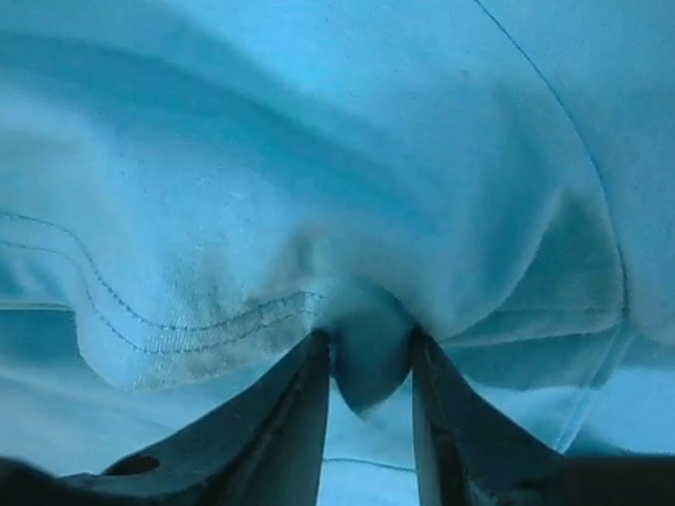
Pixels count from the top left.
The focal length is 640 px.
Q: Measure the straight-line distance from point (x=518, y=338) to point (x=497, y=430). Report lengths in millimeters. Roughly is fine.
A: 58 millimetres
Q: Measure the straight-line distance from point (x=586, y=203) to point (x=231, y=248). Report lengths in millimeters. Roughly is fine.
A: 71 millimetres
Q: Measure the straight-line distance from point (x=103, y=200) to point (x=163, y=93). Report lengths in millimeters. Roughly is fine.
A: 24 millimetres
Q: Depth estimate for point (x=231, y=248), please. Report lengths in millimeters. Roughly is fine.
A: 128 millimetres
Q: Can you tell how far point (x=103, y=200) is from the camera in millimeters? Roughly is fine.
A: 128 millimetres
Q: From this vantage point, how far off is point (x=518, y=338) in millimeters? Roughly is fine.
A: 141 millimetres
